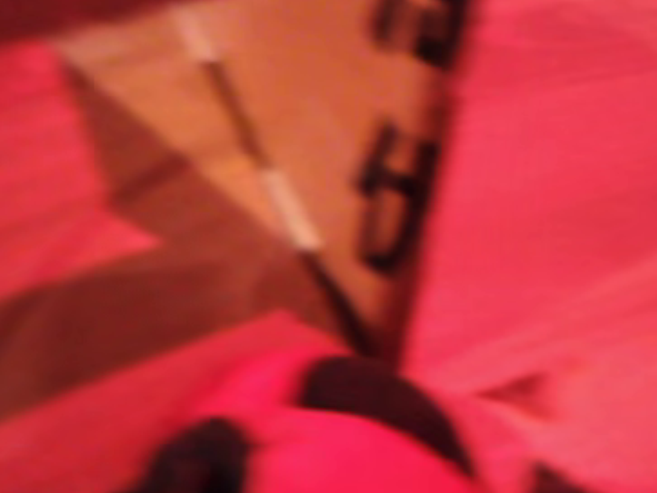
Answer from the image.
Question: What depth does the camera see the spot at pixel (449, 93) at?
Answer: approximately 12.6 cm

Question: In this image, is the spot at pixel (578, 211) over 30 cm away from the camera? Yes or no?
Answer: no

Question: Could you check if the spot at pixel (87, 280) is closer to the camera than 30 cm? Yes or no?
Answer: yes

